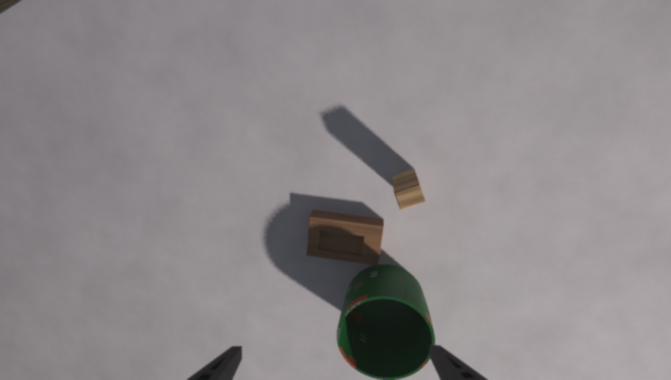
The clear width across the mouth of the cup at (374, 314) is 75 mm.
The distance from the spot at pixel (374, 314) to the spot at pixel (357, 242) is 79 mm.
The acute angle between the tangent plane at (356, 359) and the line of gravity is 1 deg.
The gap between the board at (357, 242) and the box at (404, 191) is 29 mm.
